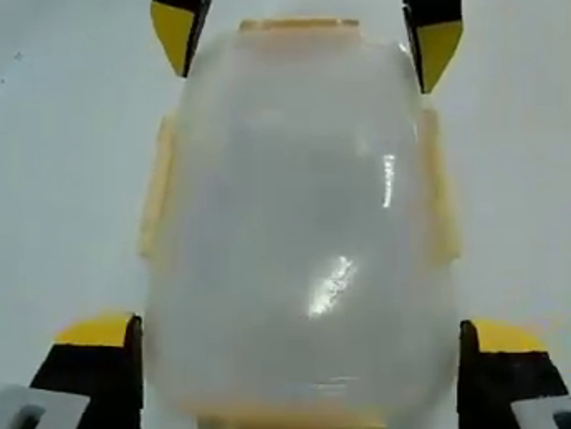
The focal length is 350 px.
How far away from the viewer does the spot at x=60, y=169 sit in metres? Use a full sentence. From the viewpoint of this photo, the spot at x=60, y=169 is 0.227m away.
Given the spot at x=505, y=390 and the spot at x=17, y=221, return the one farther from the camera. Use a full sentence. Depth comparison of the spot at x=505, y=390 and the spot at x=17, y=221: the farther is the spot at x=17, y=221.
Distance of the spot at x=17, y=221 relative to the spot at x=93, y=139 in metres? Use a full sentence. Going straight from the spot at x=93, y=139 to the spot at x=17, y=221 covers 0.093m.
